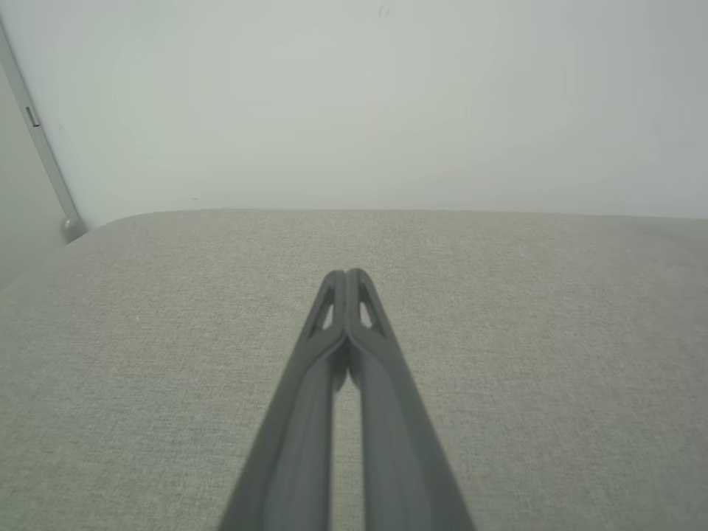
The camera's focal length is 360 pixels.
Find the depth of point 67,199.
77.6 cm
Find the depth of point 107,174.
74.4 cm
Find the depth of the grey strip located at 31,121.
67.3 cm
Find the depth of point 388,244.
40.3 cm
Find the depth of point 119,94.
65.1 cm
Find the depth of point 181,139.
68.9 cm
